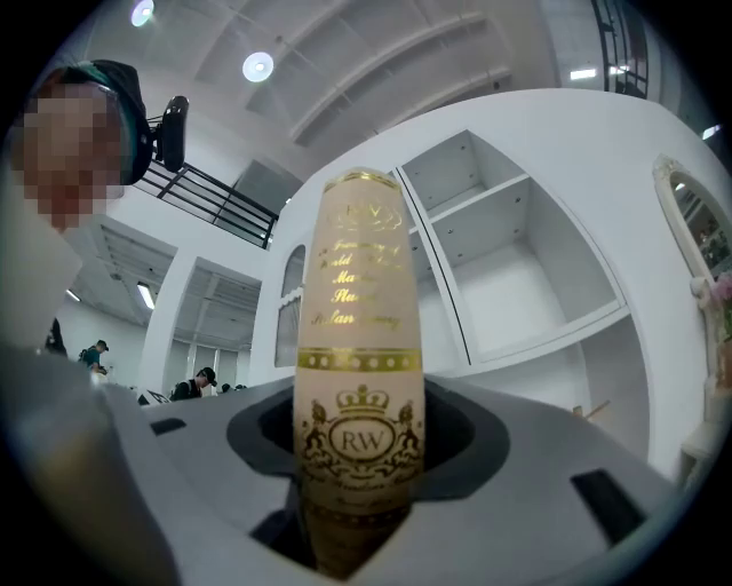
Checking: how far is pixel (x=343, y=313) from pixel (x=259, y=287)? [cm] -> around 235.1 cm
depth check: pixel (x=317, y=199) beyond pixel (x=426, y=221)? Return a boolean. -> true
Between pixel (x=483, y=279) and pixel (x=317, y=199), how far is it? [cm] -> around 167.5 cm
Depth check: which is nearer the camera, pixel (x=490, y=327) or pixel (x=259, y=287)? -> pixel (x=490, y=327)
Which of pixel (x=343, y=313) or pixel (x=483, y=279) is the shorter distance from the camera? -> pixel (x=343, y=313)
Give the depth of pixel (x=436, y=145) relative to the camera. [cm] -> around 44.2 cm
